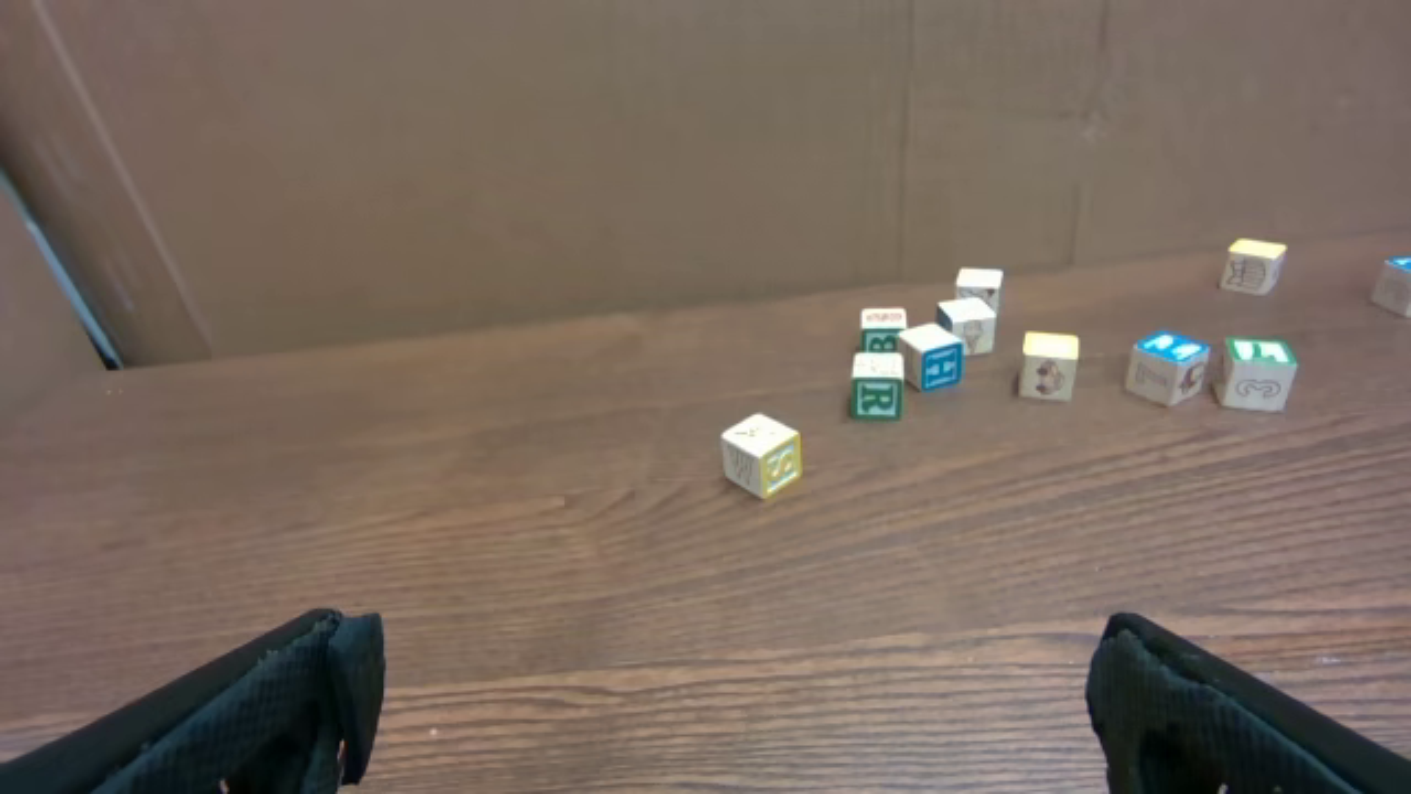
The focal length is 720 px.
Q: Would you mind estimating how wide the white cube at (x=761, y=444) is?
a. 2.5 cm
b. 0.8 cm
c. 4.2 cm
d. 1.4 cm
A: c
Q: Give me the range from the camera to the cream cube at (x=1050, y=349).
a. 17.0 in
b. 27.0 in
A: a
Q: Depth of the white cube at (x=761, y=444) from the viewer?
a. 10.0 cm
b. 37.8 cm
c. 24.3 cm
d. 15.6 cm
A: b
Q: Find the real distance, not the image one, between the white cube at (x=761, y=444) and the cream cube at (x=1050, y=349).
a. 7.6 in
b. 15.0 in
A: a
